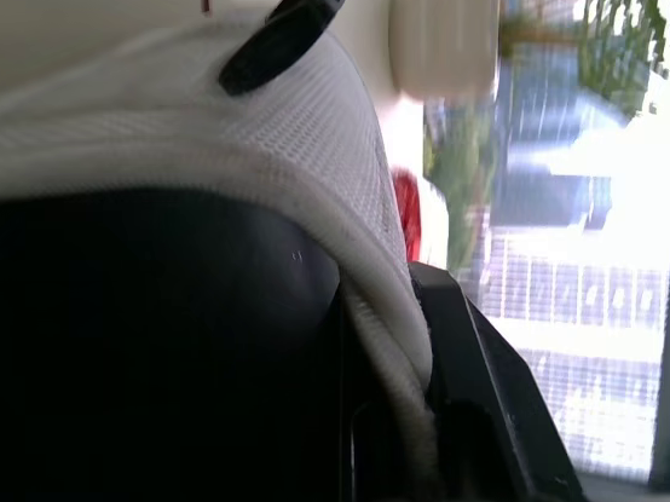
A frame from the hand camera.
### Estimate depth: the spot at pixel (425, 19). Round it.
Roughly 34 cm from the viewpoint.

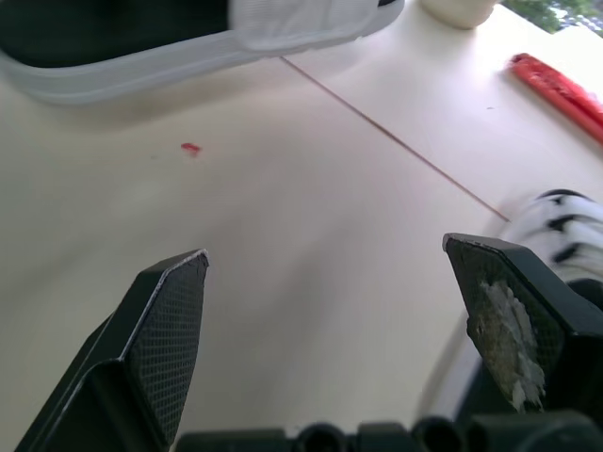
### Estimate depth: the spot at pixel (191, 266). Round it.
Roughly 9 cm from the viewpoint.

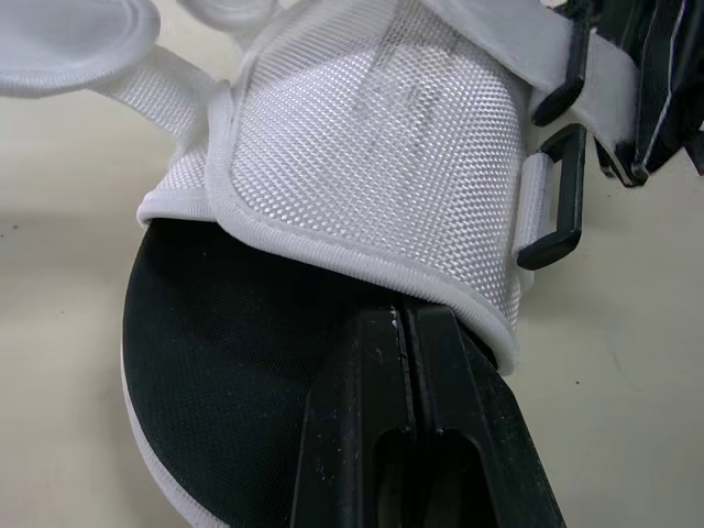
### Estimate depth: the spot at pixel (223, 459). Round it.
Roughly 8 cm from the viewpoint.

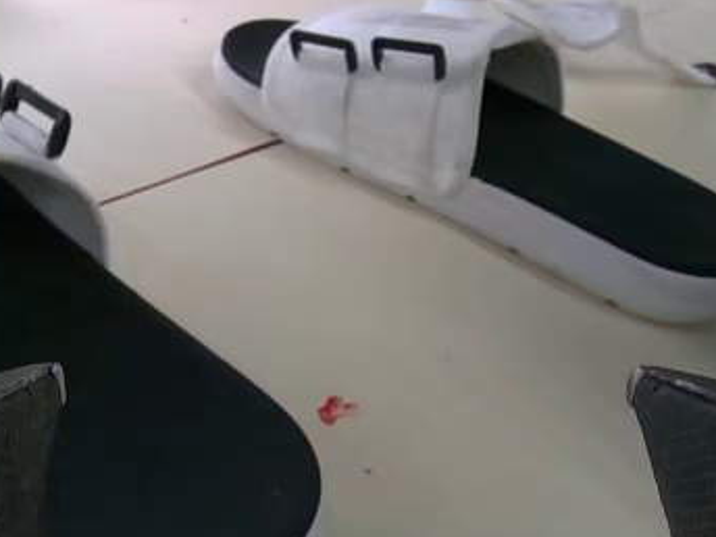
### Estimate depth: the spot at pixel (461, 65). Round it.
Roughly 32 cm from the viewpoint.

